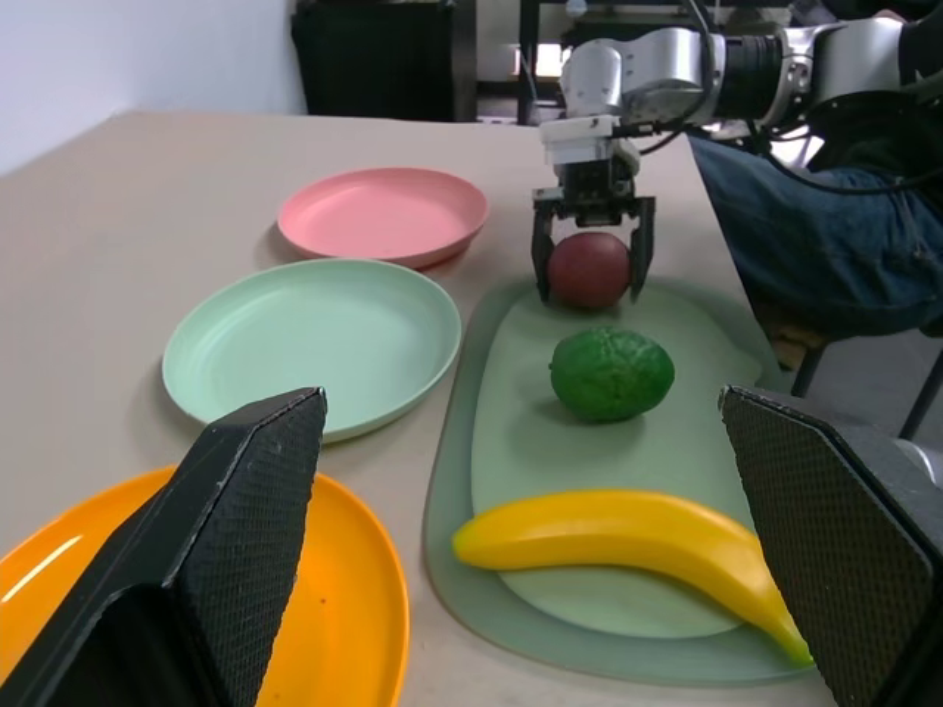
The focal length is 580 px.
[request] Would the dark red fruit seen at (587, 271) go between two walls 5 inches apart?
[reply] Yes.
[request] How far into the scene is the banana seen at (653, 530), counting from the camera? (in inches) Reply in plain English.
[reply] In this image, the depth of the banana seen at (653, 530) is roughly 9.9 inches.
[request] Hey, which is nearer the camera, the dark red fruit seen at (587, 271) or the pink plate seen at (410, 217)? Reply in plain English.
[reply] Of the dark red fruit seen at (587, 271) and the pink plate seen at (410, 217), the lower depth value goes to the dark red fruit.
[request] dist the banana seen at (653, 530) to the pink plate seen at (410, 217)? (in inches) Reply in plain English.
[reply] In the real scene, the banana seen at (653, 530) and the pink plate seen at (410, 217) are separated by 15.6 inches, point to point.
